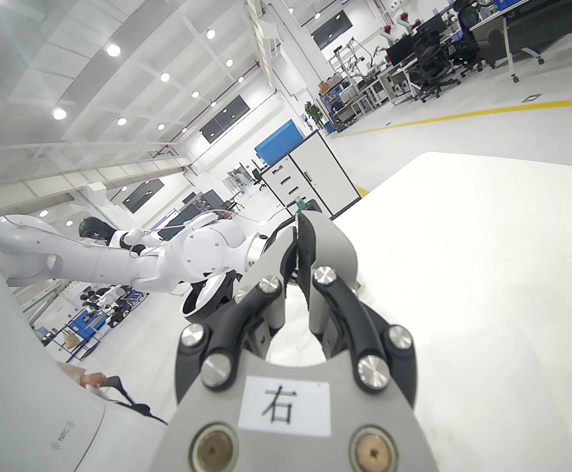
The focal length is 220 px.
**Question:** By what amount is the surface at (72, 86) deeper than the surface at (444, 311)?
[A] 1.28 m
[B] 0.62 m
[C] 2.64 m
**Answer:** C

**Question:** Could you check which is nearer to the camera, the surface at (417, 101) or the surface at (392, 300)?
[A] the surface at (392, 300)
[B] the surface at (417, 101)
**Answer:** A

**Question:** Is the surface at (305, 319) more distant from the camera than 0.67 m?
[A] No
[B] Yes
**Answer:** A

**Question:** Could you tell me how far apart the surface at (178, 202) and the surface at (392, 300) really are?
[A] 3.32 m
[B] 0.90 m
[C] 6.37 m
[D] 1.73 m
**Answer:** C

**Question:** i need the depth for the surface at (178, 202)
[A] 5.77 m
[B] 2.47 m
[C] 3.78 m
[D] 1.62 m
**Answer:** A

